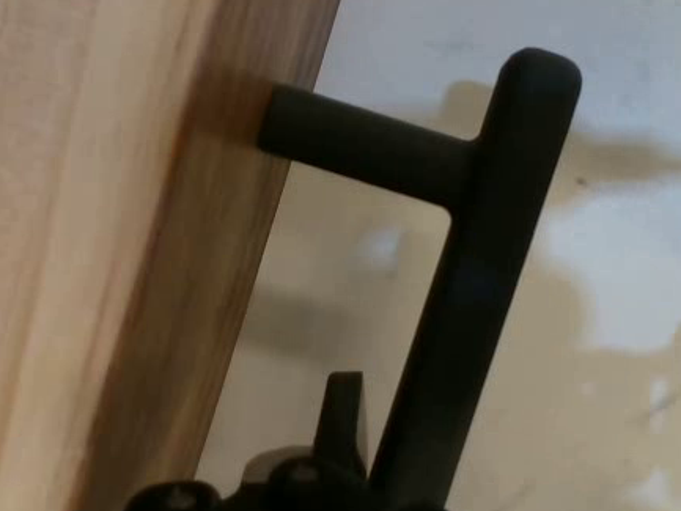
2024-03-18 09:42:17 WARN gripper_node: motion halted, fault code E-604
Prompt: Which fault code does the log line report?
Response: The log line reports fault code E-604.

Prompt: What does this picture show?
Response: A black bar handle sticks out from the edge of a piece of wood, above a pale surface with tan patches, with dark gripper parts at the bottom of the view.

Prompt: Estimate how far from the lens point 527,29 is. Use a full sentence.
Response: From the lens, point 527,29 is about 24.0cm away.

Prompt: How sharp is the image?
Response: Somewhat soft and slightly blurry.

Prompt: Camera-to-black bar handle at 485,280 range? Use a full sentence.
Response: The camera sees the black bar handle at 485,280 at a depth of 16.9cm.

